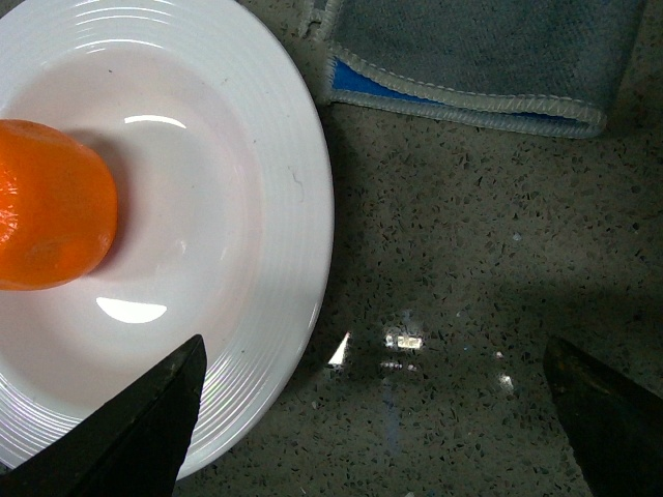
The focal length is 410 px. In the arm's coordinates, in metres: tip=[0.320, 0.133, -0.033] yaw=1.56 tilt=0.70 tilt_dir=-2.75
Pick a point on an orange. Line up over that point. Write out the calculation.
Orange: at (52, 206)
Spot straight below the gripper: (404, 327)
Error right in the image ≈ -0.130 m
Error up in the image ≈ 0.045 m
Image right, in the arm's axes = (cos(yaw), sin(yaw)) = (cos(1.56), sin(1.56)) = (0.011, 1.000)
Image up, in the arm's axes = (-sin(yaw), cos(yaw)) = (-1.000, 0.011)
Move = error right × image right + error up × image up = -0.130 × (0.011, 1.000) + 0.045 × (-1.000, 0.011) = (-0.046, -0.130) m
New position = tip + move = (0.320, 0.133) + (-0.046, -0.130) = (0.274, 0.003) m
Length of the move = √((-0.046)² + (-0.130)²) = 0.138 m
Lined up to begin with (within 0.02 m)? 0.138 ≥ 0.02, so no
